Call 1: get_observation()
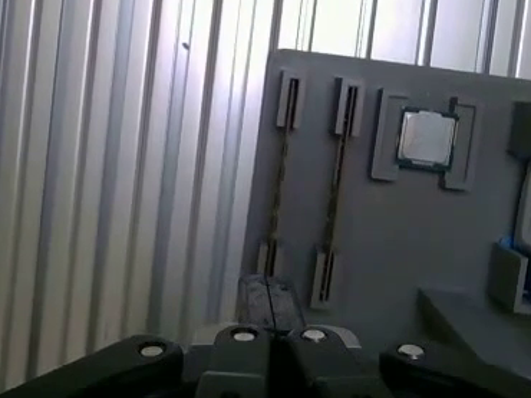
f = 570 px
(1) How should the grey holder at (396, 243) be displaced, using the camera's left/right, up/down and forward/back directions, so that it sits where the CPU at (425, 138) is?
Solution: Right by 14 mm, up by 69 mm and back by 14 mm
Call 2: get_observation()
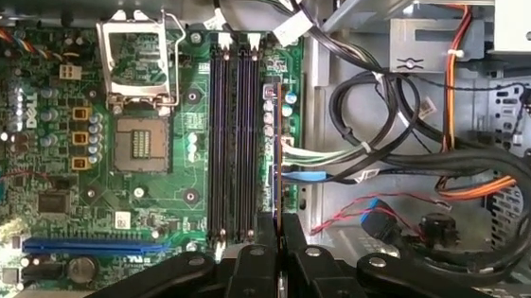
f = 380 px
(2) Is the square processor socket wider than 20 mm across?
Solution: Yes
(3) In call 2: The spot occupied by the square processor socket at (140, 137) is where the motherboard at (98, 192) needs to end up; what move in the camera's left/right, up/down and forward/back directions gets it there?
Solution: Right by 33 mm, up by 42 mm and back by 2 mm
